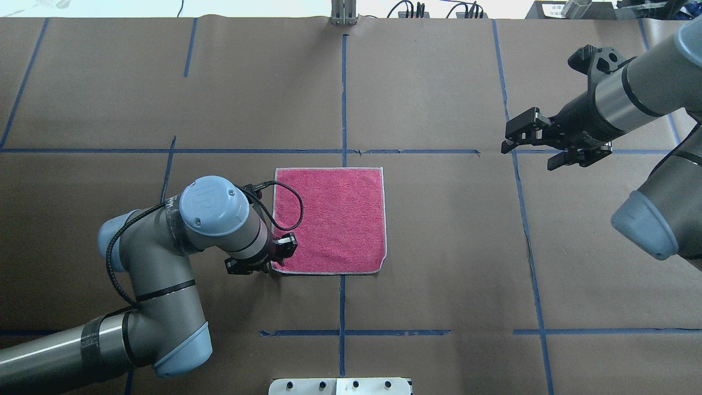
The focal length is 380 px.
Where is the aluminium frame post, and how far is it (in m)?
(343, 12), 0.992 m
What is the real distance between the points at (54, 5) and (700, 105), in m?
1.576
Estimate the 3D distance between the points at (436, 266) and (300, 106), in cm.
49.5
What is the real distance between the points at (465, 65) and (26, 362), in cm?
100.9
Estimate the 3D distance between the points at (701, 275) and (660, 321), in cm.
14.7
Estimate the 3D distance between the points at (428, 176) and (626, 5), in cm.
89.5
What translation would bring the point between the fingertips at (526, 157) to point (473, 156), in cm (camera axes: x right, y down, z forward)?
-1.6, -2.6, 23.9
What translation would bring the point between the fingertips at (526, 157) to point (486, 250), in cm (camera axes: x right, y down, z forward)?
-1.1, 18.2, 16.3
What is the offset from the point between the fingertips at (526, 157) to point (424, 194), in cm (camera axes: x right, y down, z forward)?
-13.7, 6.2, 20.2
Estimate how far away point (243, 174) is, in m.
0.878
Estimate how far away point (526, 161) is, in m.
0.893
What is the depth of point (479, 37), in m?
1.021
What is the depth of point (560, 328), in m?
0.763
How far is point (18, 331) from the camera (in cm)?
74.6
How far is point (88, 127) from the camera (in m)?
0.908
